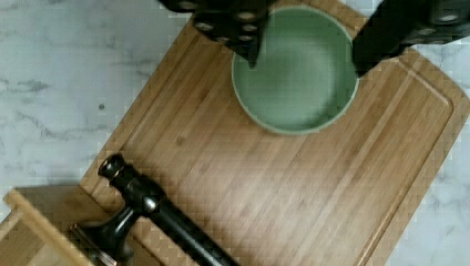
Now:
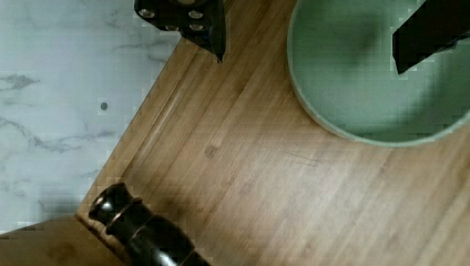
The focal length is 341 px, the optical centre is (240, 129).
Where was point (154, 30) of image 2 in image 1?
[142, 53]
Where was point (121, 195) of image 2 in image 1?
[119, 160]
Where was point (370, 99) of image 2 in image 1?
[290, 107]
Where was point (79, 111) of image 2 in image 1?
[82, 110]
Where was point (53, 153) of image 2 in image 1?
[60, 141]
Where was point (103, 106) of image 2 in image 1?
[101, 107]
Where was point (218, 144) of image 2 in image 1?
[186, 136]
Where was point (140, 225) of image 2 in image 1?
[131, 179]
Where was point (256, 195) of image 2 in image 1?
[211, 172]
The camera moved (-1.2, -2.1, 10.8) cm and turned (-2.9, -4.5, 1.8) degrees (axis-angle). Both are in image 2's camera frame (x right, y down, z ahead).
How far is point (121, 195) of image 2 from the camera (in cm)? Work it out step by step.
Same point in image 1: (119, 160)
Lens distortion: small
Corrected for the turn = (119, 160) rotated by (2.9, 4.5, -1.8) degrees = (149, 145)
Shift in y = 145 - 195 = -50 px
Pixels from centre = 145 - 129 = 16 px
Depth = (focal length × move down - pixels from centre × move ahead) / shift = (341 × (-2.1) - 16 × 10.8) / (-50) = (-716.1 - 172.8) / (-50) = -888.9 / (-50) = 17.8 cm
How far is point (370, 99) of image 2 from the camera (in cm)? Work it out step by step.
Same point in image 1: (290, 107)
Lens distortion: small
Corrected for the turn = (290, 107) rotated by (2.9, 4.5, -1.8) degrees = (317, 87)
Shift in x = 317 - 370 = -53 px
Pixels from centre = 317 - 240 = 77 px
Depth = (focal length × move right - pixels from centre × move ahead) / shift = (341 × (-1.2) - 77 × 10.8) / (-53) = (-409.2 - 831.6) / (-53) = -1240.8 / (-53) = 23.4 cm
